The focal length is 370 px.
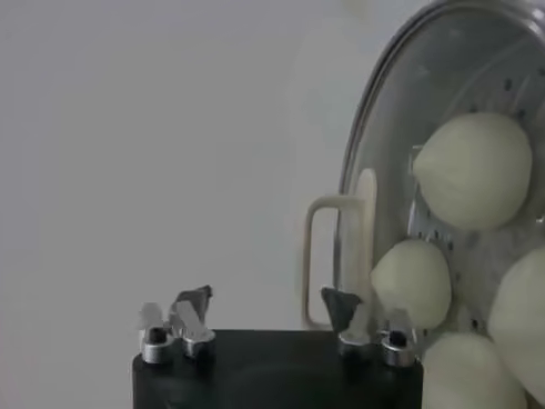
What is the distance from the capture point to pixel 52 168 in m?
0.511

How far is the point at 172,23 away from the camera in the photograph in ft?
1.738

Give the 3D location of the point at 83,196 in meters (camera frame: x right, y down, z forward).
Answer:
(-0.275, -0.012, 0.517)

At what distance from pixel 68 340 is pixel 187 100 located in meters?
0.397

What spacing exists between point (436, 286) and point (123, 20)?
0.534 m

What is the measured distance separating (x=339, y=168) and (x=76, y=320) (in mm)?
452

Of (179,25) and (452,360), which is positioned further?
(179,25)

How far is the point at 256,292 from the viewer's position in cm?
55.5

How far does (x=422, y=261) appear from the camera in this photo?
306 mm

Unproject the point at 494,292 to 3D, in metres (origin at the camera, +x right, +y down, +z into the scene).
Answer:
(0.146, 0.058, 0.246)

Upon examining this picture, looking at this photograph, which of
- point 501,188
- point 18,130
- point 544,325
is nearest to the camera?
point 544,325

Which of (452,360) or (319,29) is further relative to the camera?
(319,29)

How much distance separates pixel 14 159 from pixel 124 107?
176 millimetres

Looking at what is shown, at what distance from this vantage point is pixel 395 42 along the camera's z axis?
0.239 metres

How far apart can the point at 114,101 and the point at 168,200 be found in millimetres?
163

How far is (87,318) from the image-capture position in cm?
52.8

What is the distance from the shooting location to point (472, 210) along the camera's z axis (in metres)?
0.237

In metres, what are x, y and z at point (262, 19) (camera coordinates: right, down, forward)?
(-0.016, -0.275, 0.544)

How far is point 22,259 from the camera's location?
51.2 cm

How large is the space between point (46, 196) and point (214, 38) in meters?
0.338

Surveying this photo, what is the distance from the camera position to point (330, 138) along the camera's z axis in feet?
1.799

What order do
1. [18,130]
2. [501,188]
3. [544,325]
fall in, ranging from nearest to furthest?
[544,325] < [501,188] < [18,130]
